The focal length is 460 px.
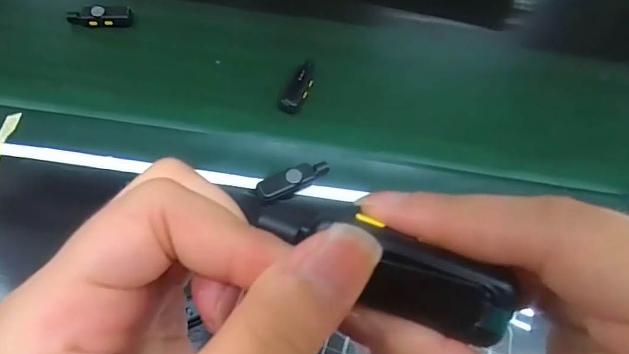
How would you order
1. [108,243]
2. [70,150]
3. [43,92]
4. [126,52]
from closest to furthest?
1. [108,243]
2. [70,150]
3. [43,92]
4. [126,52]

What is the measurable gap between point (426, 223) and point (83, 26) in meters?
0.42

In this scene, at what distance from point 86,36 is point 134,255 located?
0.40m

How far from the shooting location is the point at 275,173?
1.133 ft

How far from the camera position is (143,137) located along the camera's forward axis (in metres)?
0.36

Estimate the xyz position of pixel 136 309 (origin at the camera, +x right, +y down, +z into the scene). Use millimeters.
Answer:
(-38, 28, 92)

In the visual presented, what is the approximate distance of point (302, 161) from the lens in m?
0.35

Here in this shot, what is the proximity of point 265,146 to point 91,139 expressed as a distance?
13.8cm

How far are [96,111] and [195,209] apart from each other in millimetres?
336

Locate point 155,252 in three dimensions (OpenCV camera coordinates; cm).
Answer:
(-3.2, 1.5, 8.9)

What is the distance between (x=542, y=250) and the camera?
8.8 cm

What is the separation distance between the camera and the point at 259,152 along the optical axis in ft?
1.17

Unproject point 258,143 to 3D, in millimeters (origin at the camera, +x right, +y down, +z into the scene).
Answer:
(-46, -27, 365)

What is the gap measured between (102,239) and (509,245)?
0.257 ft

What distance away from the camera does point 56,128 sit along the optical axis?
0.35 m

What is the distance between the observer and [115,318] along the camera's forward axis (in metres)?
0.09

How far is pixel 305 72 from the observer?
1.337ft

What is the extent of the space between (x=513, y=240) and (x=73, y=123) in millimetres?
365

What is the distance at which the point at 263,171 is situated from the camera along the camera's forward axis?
1.138 ft

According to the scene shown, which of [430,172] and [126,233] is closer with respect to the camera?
[126,233]

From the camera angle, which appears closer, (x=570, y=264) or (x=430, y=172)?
(x=570, y=264)

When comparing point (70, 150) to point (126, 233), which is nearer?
point (126, 233)

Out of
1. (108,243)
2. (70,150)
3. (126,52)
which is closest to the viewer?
(108,243)
